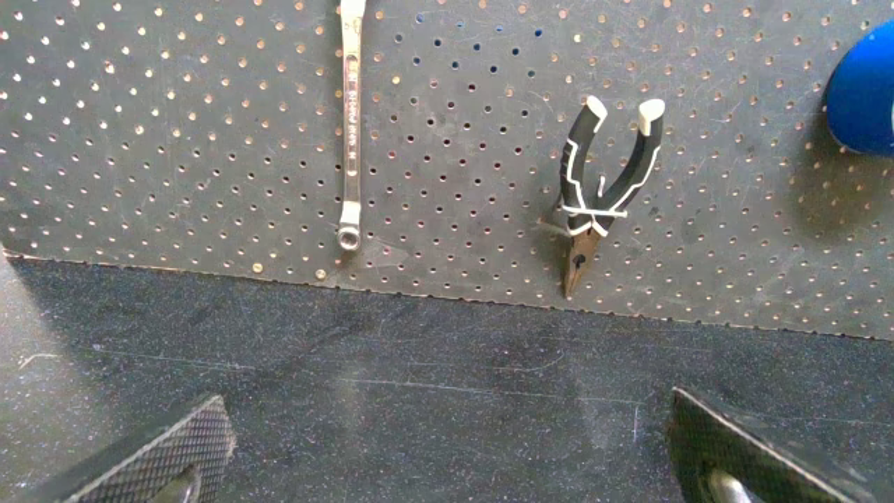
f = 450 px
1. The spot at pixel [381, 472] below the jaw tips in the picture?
yes
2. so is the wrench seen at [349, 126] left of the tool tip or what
yes
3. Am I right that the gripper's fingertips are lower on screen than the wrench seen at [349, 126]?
yes
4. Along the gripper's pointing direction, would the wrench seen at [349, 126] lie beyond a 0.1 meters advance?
yes
